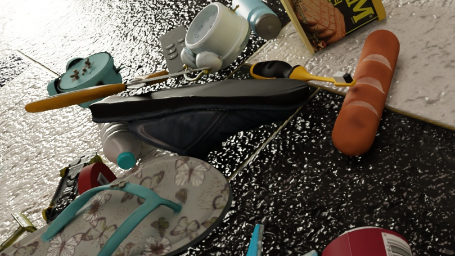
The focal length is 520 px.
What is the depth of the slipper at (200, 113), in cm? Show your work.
Edges: (92, 121), (309, 89)
Real size parallel to the image plane ≈ 23.6 cm
Size in pixels = √((309 − 92)² + (121 − 89)²) = 219 px
Distance from the camera = focal length × real size ÷ size in pixels = 520 × 23.6 ÷ 219 = 56.0 cm
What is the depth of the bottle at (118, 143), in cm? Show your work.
Edges: (121, 122), (122, 169)
Real size parallel to the image plane ≈ 5.7 cm
Size in pixels = √((122 − 121)² + (169 − 122)²) = 47 px
Distance from the camera = focal length × real size ÷ size in pixels = 520 × 5.7 ÷ 47 = 63.1 cm
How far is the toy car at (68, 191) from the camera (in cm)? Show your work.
Edges: (95, 151), (45, 221)
Real size parallel to the image plane ≈ 9.7 cm
Size in pixels = √((95 − 45)² + (221 − 151)²) = 86 px
Distance from the camera = focal length × real size ÷ size in pixels = 520 × 9.7 ÷ 86 = 58.7 cm
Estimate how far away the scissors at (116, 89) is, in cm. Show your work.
Edges: (24, 109), (210, 68)
Real size parallel to the image plane ≈ 23.5 cm
Size in pixels = √((210 − 24)² + (109 − 68)²) = 190 px
Distance from the camera = focal length × real size ÷ size in pixels = 520 × 23.5 ÷ 190 = 64.3 cm
